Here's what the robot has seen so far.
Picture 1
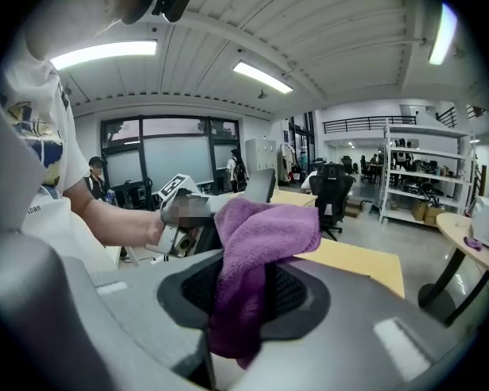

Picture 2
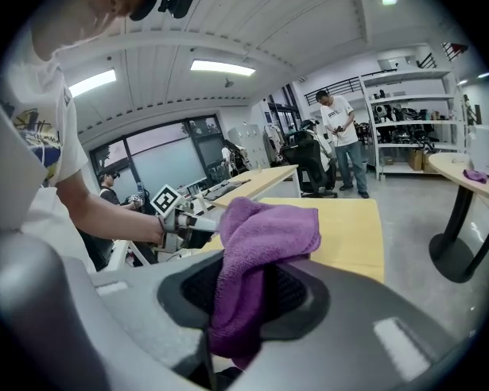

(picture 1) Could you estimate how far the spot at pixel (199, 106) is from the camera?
2.39 m.
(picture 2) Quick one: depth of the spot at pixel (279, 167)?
1.43 m.
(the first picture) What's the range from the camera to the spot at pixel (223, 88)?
2.06 m.
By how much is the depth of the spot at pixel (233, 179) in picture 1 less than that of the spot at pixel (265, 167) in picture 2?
1.01 m.
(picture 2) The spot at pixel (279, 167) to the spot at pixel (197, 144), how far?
2.62 m.
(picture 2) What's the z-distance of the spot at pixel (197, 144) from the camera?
3.08 m.
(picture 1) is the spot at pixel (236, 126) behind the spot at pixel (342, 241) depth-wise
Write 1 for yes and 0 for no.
1
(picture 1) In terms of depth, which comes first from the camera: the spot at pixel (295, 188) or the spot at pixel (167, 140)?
The spot at pixel (167, 140).
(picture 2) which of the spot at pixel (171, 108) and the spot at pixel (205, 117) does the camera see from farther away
The spot at pixel (205, 117).
